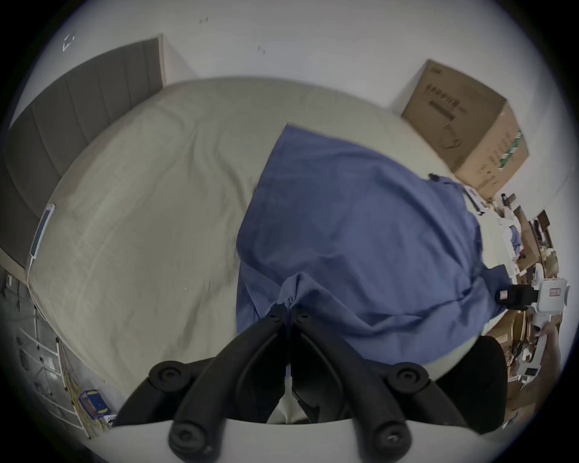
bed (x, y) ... column 150, row 195
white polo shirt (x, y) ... Not visible.
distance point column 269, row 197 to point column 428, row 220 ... 11.4 in.
